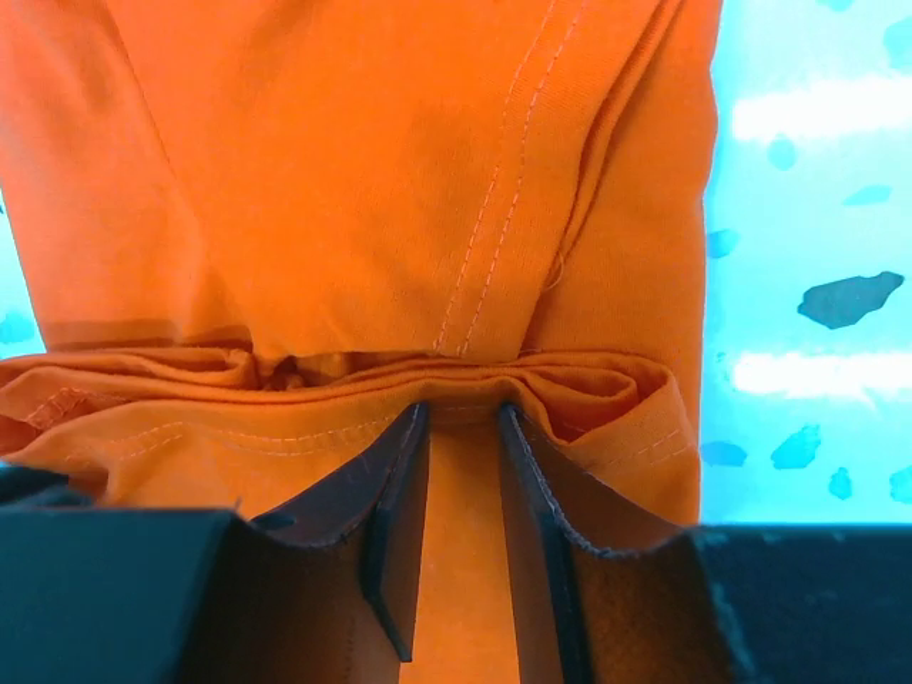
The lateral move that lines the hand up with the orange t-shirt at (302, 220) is 4.2 cm to the left.
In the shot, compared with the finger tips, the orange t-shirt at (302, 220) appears higher.
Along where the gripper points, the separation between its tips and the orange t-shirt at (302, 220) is 3.8 cm.
